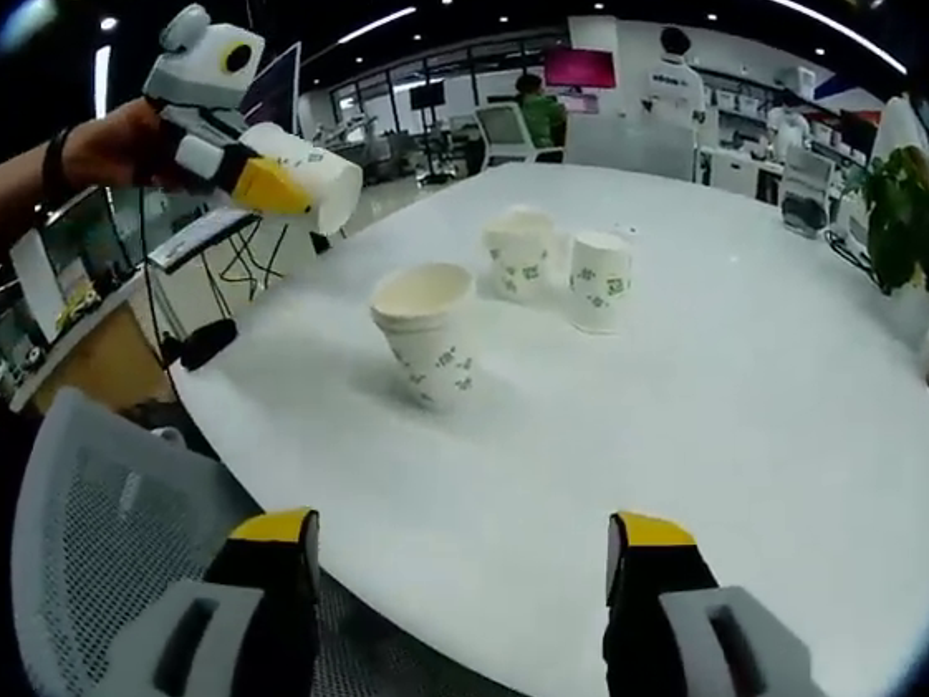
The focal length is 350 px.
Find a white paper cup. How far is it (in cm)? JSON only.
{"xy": [519, 237], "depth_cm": 32.5}
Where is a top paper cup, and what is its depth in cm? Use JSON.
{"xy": [416, 298], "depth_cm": 24.1}
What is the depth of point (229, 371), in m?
0.357
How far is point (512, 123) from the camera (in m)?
1.636
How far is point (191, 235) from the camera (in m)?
0.406
